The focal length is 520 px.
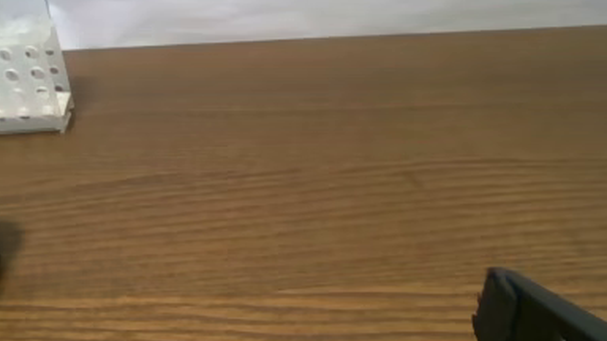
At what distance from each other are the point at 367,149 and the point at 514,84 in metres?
0.198

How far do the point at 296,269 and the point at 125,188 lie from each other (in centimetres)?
15.0

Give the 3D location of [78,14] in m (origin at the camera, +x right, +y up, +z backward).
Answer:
(-0.264, 0.183, -0.568)

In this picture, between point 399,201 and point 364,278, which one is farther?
point 399,201

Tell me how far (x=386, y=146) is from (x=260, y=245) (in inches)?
6.20

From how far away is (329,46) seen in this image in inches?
23.93

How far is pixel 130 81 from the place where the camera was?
0.528 m

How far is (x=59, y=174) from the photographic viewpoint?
396 mm

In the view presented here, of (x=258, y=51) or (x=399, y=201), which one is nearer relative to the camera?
(x=399, y=201)

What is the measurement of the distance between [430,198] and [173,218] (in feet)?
0.613

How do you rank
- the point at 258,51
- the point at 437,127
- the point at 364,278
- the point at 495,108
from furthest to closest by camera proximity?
the point at 258,51 → the point at 495,108 → the point at 437,127 → the point at 364,278

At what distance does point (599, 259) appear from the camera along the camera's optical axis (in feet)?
1.165

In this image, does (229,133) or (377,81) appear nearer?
(229,133)

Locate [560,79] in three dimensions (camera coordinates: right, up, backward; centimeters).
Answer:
(25.3, 9.2, -55.3)

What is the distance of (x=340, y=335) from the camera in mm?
295

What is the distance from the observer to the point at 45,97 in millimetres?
428

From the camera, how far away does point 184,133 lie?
0.452 meters

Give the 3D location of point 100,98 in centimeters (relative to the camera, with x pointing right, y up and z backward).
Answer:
(-20.6, 7.2, -49.8)

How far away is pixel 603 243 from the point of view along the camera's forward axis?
36.7 cm

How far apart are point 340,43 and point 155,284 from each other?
399 millimetres

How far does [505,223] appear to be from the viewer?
37.7cm

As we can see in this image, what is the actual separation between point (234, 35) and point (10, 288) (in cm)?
40.1

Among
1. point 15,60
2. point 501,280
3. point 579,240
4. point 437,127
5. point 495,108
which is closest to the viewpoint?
point 501,280
